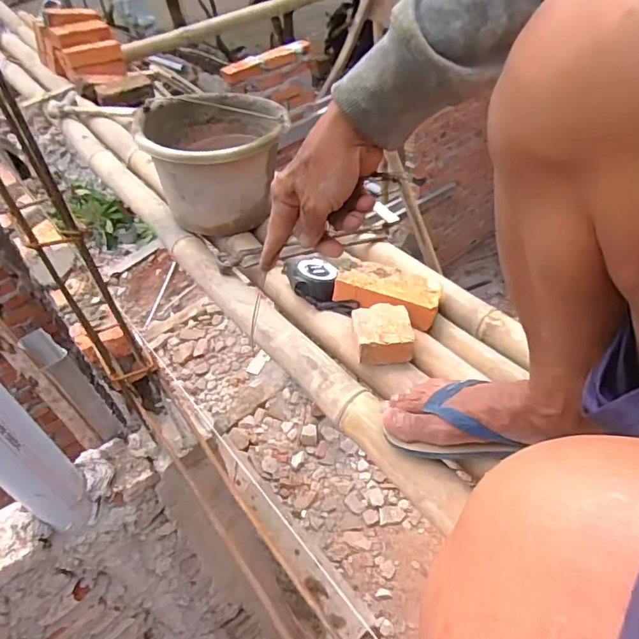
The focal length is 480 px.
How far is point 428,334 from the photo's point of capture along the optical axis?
754mm

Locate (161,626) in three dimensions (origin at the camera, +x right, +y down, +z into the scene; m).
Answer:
(-0.361, 0.699, 1.102)

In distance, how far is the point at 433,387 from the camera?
61.7cm

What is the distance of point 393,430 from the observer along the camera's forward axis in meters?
0.57

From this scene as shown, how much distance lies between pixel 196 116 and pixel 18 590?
34.22 inches

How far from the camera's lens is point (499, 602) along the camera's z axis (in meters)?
0.12

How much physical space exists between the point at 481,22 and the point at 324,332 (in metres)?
0.50

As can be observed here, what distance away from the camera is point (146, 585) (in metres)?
0.94

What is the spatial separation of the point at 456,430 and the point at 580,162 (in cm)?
38.1

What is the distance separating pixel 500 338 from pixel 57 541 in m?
0.72

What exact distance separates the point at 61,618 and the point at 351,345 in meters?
0.68

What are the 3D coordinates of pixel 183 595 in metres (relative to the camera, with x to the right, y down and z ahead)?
(-0.301, 0.609, 1.070)

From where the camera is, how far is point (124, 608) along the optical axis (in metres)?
0.93

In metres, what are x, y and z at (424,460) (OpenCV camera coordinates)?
(0.123, 0.165, 0.568)

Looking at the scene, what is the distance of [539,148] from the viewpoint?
0.24m

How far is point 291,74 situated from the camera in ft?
7.83

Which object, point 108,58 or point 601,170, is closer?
point 601,170

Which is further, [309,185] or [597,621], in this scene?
[309,185]

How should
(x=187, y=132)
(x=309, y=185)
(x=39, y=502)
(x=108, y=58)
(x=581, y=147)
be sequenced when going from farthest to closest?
(x=108, y=58), (x=187, y=132), (x=39, y=502), (x=309, y=185), (x=581, y=147)

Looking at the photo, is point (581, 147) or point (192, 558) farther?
point (192, 558)

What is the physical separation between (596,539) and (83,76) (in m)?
1.90

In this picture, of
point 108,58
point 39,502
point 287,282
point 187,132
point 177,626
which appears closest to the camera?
point 39,502

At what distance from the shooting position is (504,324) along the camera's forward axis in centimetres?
73.2
